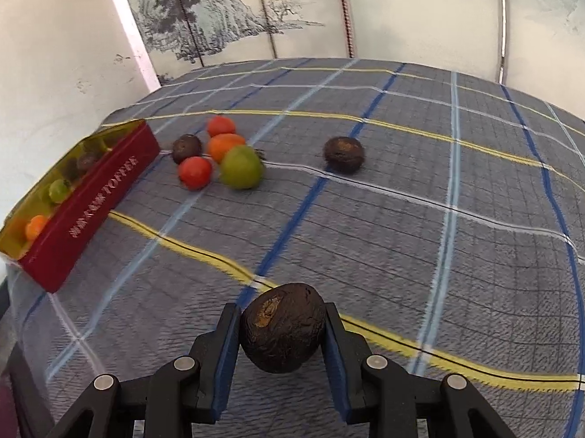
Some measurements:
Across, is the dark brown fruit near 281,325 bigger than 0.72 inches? yes
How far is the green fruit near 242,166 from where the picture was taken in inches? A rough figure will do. around 8 inches
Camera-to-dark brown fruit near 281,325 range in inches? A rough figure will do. around 4 inches
